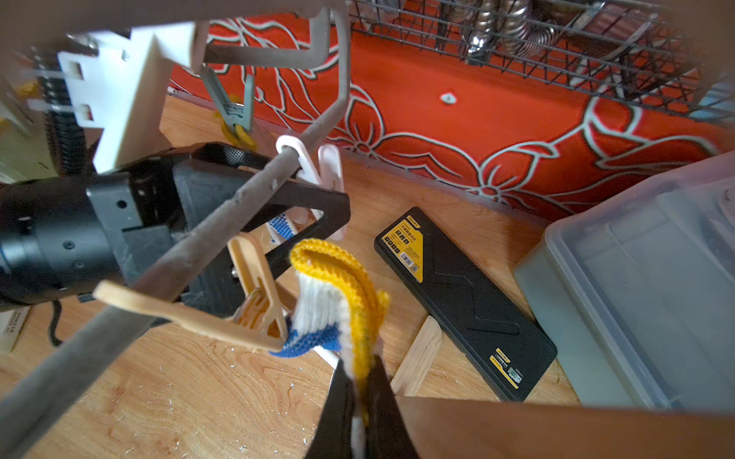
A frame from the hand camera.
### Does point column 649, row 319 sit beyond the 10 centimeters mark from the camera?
Yes.

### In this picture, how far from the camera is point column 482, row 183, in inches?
About 16.9 inches.

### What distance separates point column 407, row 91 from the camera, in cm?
About 35.9 centimeters.

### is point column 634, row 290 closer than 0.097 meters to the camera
No.

